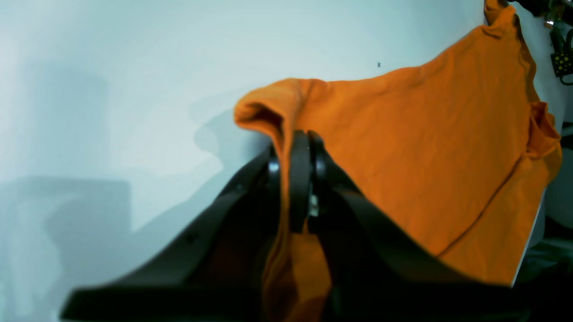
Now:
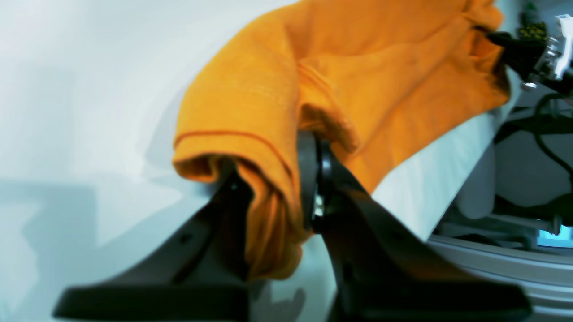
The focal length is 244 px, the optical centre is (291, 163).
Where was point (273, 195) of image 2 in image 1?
moved
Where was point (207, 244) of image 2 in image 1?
on the gripper
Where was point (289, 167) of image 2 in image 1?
moved
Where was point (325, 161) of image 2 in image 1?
on the gripper
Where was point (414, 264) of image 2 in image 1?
on the gripper
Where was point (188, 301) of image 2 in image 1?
on the gripper
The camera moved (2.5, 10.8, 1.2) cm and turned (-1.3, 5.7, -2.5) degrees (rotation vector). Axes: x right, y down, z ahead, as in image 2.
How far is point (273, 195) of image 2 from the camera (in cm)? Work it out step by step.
Match in image 1: it moved, so can't triangulate
Depth ~ 9.5 cm
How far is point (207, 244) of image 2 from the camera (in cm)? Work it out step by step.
Match in image 1: it moves with the camera, so can't triangulate
Depth ~ 6.4 cm
